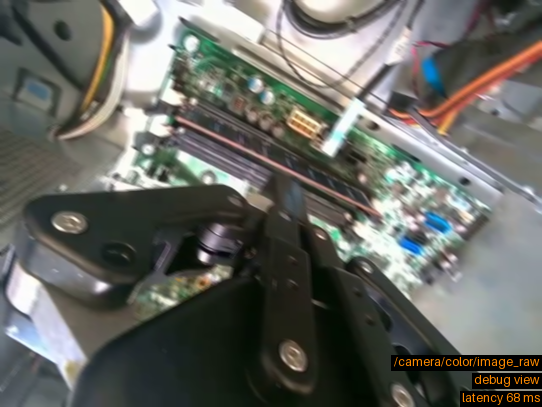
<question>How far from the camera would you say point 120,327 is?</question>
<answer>6.5 cm</answer>
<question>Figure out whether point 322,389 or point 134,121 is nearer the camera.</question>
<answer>point 322,389</answer>
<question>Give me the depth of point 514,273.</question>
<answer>21.5 cm</answer>
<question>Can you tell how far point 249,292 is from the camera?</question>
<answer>8.4 cm</answer>
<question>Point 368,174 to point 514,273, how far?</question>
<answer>11.3 cm</answer>
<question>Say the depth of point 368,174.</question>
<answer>23.0 cm</answer>
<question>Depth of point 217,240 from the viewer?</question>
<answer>10.6 cm</answer>
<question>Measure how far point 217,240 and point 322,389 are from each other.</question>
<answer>5.5 cm</answer>
